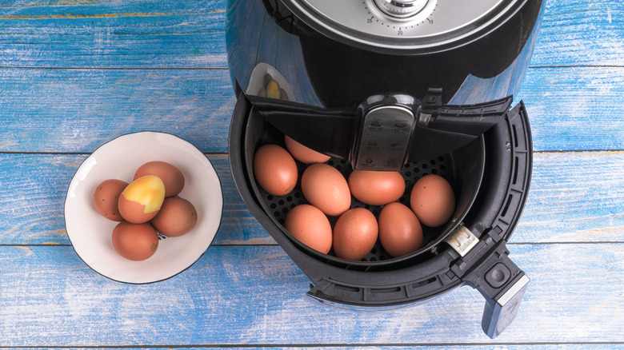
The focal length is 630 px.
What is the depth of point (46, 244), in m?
0.723
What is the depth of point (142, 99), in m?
0.759
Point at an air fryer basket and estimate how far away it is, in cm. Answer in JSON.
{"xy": [435, 256], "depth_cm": 56.0}
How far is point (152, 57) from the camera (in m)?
0.772
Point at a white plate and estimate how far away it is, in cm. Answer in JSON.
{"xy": [124, 169], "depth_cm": 71.1}
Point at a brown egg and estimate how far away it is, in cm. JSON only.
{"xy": [376, 186], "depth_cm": 63.0}
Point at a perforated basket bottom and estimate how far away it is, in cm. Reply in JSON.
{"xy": [346, 169], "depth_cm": 66.7}
